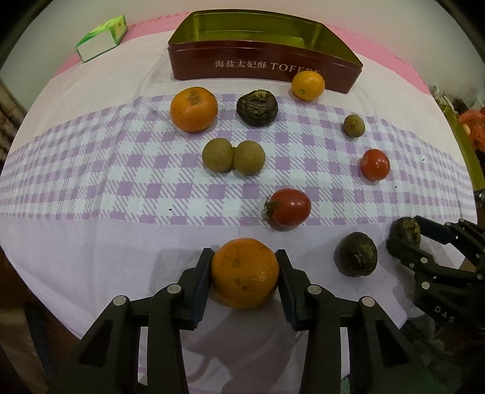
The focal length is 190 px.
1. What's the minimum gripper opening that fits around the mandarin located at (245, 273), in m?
0.036 meters
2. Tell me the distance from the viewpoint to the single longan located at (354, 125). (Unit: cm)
15.1 centimeters
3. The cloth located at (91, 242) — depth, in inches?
4.6 inches
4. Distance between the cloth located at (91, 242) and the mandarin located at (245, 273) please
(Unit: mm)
132 millimeters
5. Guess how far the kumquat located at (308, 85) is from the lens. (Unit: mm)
152 millimeters
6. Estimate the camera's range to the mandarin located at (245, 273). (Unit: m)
0.089 meters
